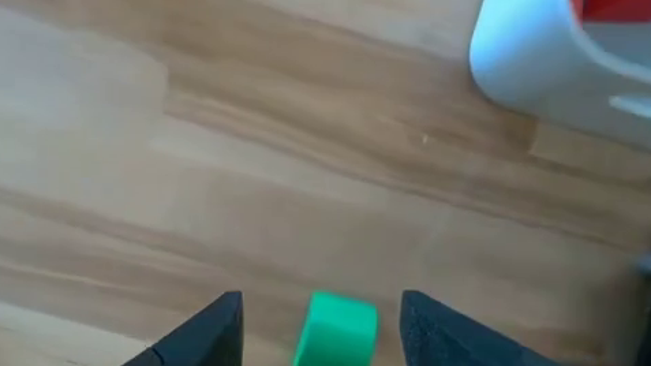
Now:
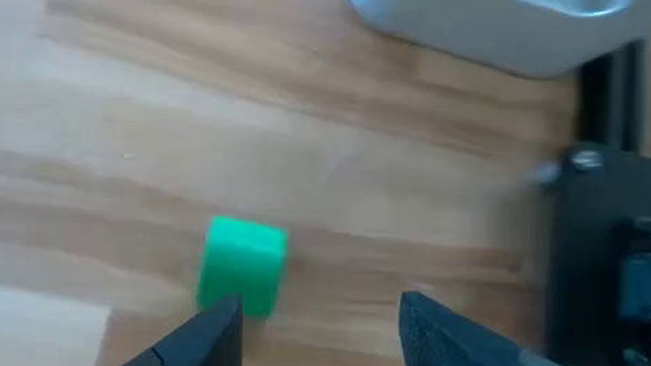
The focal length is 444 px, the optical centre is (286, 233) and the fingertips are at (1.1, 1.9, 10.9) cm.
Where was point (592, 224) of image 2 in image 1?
out of view
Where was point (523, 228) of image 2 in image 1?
[616, 316]
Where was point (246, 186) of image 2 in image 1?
[343, 265]
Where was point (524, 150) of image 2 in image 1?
[634, 235]
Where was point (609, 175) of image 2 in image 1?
out of view
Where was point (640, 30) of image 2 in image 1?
out of view
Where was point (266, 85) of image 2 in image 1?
[371, 162]
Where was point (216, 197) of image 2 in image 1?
[315, 273]
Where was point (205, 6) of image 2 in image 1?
[317, 78]
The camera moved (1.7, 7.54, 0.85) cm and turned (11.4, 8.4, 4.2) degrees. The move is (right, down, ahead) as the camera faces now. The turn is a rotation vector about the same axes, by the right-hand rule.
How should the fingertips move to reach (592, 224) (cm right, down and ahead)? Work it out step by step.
Same point in image 1: out of view, so can't triangulate
Depth by eye ≈ 19.4 cm
Right of the camera = (x - centre x) · depth / focal length = (592 - 286) · 19.4 / 444 = 13.4 cm
Down from the camera = (y - centre y) · depth / focal length = (224 - 233) · 19.4 / 444 = -0.4 cm
From the fingertips = (right, down, depth) - fingertips = (13.4, -0.4, 19.4) - (1.1, 1.9, 10.9) = (12.3, -2.3, 8.5) cm
Between the fingers? no
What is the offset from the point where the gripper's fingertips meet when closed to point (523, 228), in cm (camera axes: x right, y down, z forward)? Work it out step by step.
Same point in image 1: (616, 316)
Lens distortion: small
Corrected for the turn = (616, 316) rotated by (-11.4, -8.4, -4.2) degrees = (545, 378)
Shift in y = 378 - 228 = 150 px
Pixels from centre = 378 - 233 = 145 px
Depth = (focal length · move down - pixels from centre · move ahead) / shift = (444 · 7.54 - 145 · 0.85) / 150 = (3347.76 - 123.25) / 150 = 3224.51 / 150 = 21.5 cm
Right of the camera = (x - centre x) · depth / focal length = (523 - 286) · 21.5 / 444 = 11.5 cm
Down from the camera = (y - centre y) · depth / focal length = (228 - 233) · 21.5 / 444 = -0.2 cm
From the fingertips = (right, down, depth) - fingertips = (11.5, -0.2, 21.5) - (1.1, 1.9, 10.9) = (10.4, -2.1, 10.6) cm
Between the fingers? no
